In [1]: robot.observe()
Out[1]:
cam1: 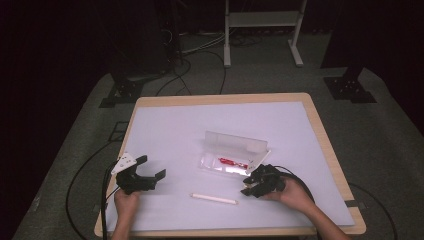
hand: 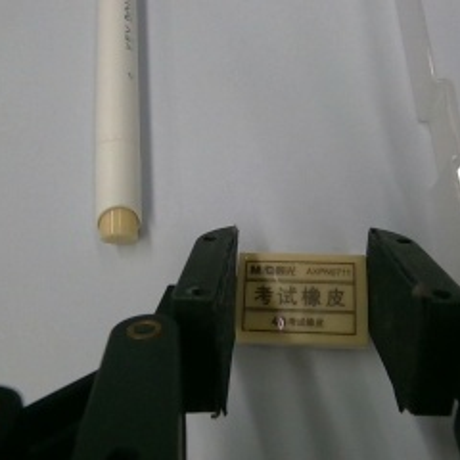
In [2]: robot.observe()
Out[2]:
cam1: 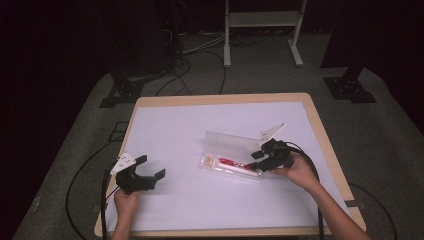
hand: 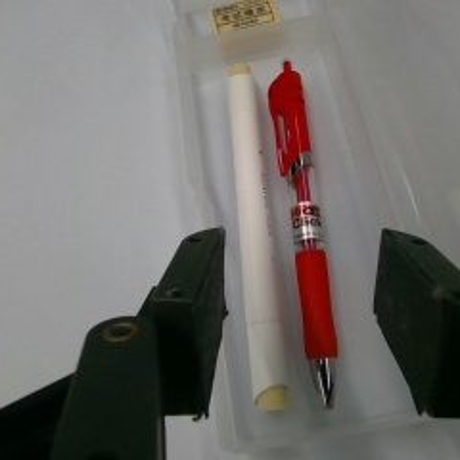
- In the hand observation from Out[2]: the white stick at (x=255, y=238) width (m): 0.012
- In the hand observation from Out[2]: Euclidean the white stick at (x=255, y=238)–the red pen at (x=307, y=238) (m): 0.020
